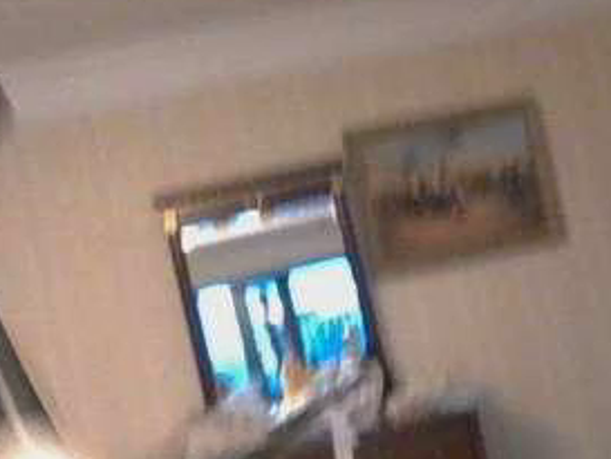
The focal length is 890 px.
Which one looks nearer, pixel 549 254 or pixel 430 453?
pixel 430 453

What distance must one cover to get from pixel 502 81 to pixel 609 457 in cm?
162.3

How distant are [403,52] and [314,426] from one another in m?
1.591

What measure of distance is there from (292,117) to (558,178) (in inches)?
44.44

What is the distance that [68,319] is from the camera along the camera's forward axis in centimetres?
350.7

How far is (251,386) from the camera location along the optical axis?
3.444 m

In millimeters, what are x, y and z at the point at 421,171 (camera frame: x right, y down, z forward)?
(479, -237, 3600)

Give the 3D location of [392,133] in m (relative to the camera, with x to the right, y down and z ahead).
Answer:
(0.361, -0.393, 3.618)

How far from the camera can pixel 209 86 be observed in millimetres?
3629

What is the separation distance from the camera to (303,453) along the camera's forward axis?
9.752ft

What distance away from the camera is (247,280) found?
351.9 cm

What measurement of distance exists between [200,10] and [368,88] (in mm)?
737

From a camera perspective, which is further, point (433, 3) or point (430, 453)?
point (433, 3)

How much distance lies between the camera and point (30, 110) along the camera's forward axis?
3592 mm

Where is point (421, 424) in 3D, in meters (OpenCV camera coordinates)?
(0.401, 0.670, 2.992)

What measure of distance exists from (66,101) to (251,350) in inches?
47.68

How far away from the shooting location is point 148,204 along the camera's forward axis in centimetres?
356.5

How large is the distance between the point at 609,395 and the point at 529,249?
688 mm

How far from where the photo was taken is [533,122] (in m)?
3.635

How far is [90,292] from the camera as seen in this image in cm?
352.1
